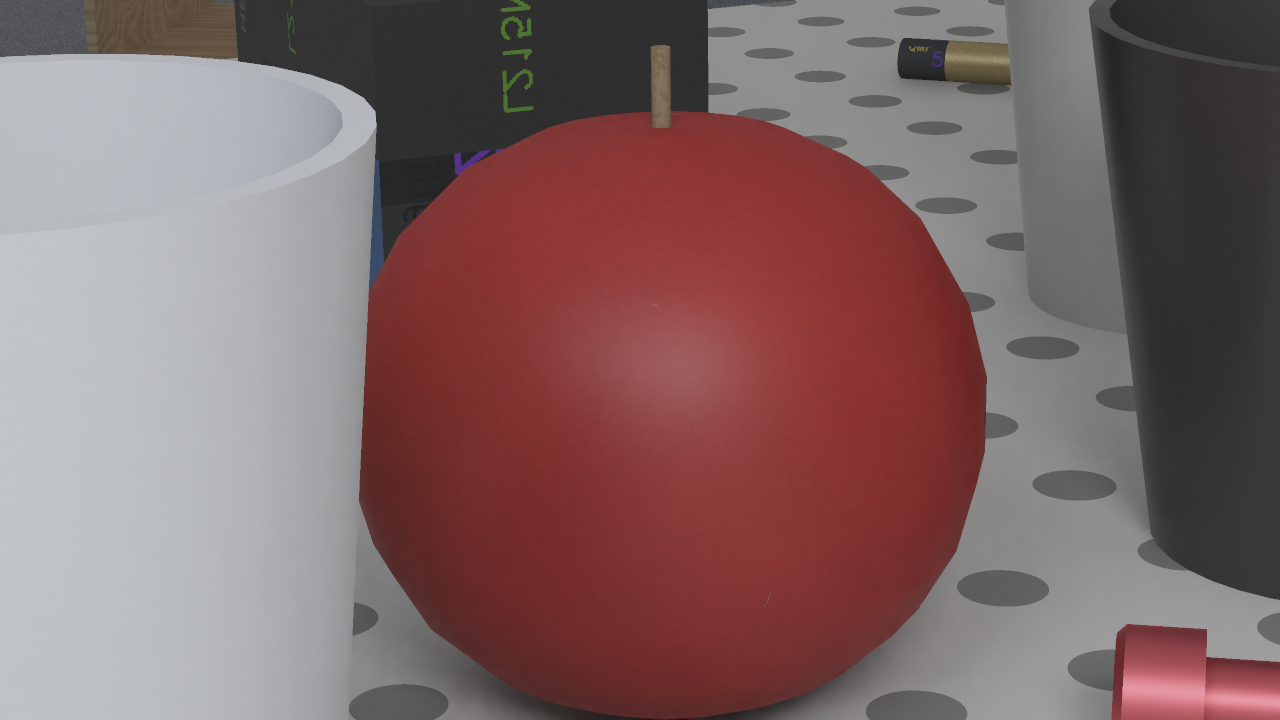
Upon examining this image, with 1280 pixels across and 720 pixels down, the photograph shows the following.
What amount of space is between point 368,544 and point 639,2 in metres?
0.13

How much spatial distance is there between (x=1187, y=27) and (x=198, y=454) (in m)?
0.24

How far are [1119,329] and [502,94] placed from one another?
0.12 metres

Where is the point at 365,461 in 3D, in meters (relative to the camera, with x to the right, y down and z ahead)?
(-0.035, 0.013, 0.349)

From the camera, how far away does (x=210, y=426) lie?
0.23 m

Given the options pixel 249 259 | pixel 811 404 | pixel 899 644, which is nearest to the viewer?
pixel 249 259

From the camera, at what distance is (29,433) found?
0.22 metres

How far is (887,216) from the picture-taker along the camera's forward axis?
347 mm

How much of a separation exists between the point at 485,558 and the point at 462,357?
0.080ft

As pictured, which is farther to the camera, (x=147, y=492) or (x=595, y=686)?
(x=595, y=686)

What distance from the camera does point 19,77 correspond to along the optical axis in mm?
271

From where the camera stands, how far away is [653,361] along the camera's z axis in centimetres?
32.4

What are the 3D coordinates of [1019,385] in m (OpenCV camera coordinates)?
(0.067, 0.005, 0.489)

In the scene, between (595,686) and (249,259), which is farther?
(595,686)

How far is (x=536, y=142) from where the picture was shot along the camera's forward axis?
35.4 centimetres

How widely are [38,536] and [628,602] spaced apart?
0.385 feet

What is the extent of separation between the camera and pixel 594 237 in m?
0.33

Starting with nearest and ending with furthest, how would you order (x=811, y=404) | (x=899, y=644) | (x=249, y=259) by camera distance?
(x=249, y=259) < (x=811, y=404) < (x=899, y=644)

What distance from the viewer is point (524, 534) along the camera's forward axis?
1.082 feet

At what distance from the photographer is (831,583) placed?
33.4 cm

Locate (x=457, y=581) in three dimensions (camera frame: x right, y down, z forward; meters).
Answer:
(-0.022, 0.027, 0.340)

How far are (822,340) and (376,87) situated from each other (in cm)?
18.2
